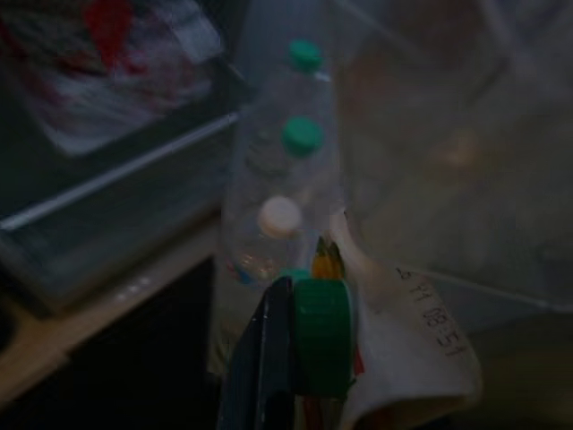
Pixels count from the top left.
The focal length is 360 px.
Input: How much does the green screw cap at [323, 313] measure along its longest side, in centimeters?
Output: I'd guess 2.6 centimeters.
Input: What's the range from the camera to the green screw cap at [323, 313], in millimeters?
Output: About 83 millimeters.
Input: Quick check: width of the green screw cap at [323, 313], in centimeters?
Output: 1.3 centimeters
